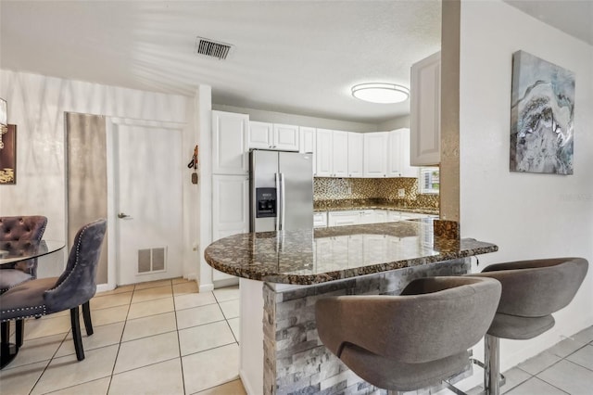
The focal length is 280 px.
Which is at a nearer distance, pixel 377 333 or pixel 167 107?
pixel 377 333

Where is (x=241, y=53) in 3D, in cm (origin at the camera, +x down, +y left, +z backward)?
(-132, 51, -254)

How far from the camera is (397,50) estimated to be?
2.48 meters

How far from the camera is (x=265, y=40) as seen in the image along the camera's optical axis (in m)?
2.31

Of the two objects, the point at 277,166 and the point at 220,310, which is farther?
the point at 277,166

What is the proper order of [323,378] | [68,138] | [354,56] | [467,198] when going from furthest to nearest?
1. [68,138]
2. [354,56]
3. [467,198]
4. [323,378]

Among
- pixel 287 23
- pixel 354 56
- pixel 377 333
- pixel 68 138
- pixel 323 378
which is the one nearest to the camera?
pixel 377 333

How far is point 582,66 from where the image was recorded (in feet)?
7.45

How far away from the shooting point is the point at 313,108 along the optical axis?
4.33m

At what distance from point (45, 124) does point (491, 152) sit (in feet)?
13.9

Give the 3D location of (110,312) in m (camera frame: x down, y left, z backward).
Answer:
(1.16, 1.87, -2.78)

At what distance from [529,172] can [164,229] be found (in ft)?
12.8

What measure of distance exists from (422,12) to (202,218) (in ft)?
9.70

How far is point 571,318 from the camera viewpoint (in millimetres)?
2303

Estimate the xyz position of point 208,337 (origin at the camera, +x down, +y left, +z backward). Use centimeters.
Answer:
(118, 74, -233)

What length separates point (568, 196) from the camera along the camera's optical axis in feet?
7.30

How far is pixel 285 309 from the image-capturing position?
1206 millimetres

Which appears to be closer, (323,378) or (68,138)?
(323,378)

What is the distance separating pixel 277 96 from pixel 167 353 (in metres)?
3.14

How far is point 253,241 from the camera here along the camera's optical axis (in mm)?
1452

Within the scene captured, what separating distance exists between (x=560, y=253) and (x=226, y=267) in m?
2.61

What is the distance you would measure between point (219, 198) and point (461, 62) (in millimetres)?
2829

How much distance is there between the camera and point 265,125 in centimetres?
395
